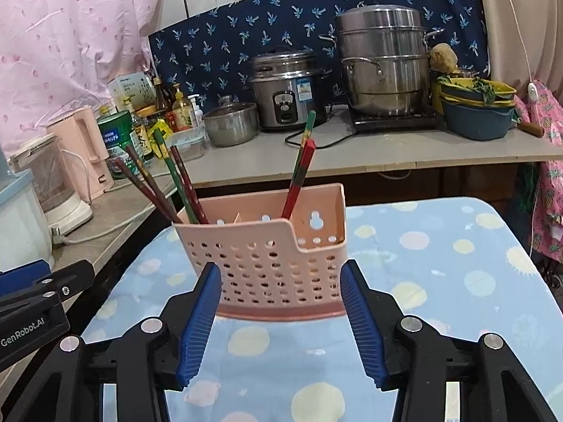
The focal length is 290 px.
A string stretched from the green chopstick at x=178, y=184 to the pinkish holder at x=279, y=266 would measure 157 millimetres.
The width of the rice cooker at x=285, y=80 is 211 millimetres.
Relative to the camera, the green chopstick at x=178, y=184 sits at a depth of 339 millimetres.
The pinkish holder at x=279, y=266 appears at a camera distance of 300 millimetres.
